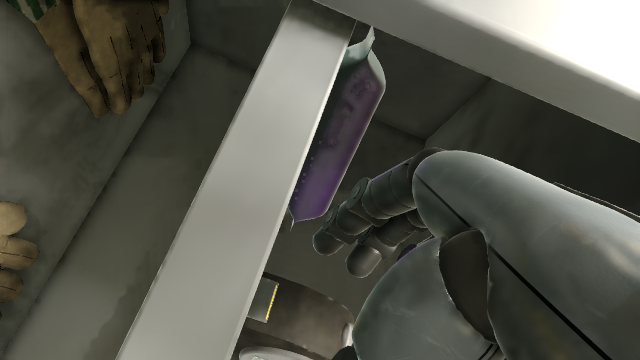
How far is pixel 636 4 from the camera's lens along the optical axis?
4.92 inches

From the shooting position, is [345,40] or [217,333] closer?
[217,333]

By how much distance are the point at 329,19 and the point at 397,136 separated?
0.507 meters

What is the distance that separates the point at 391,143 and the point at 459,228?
536 mm

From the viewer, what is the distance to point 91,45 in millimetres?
325

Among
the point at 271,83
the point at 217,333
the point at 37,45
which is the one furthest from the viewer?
the point at 37,45

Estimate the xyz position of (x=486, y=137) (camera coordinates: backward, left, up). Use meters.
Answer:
(-0.430, -0.187, 0.048)

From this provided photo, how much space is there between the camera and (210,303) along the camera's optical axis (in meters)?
0.092

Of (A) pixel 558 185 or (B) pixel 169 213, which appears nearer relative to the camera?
(A) pixel 558 185

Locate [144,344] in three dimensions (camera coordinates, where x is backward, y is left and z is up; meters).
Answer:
(-0.086, 0.040, -0.037)

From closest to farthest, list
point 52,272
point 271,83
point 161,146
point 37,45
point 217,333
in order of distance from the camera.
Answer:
1. point 217,333
2. point 271,83
3. point 37,45
4. point 52,272
5. point 161,146

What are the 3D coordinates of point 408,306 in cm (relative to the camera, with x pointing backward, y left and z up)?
(-8.4, -1.9, -2.8)

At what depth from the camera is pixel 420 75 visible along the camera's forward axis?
1.672 ft

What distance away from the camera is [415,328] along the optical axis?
3.22 inches

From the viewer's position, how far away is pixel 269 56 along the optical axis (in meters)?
0.122

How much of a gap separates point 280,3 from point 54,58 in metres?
0.262

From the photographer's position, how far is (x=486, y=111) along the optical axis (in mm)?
455

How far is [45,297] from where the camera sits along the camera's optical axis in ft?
1.433

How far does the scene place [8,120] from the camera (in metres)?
0.291

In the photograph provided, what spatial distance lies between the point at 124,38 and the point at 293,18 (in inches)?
11.74

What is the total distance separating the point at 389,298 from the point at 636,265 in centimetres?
4.6

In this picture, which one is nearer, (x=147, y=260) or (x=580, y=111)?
(x=580, y=111)

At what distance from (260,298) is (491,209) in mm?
138
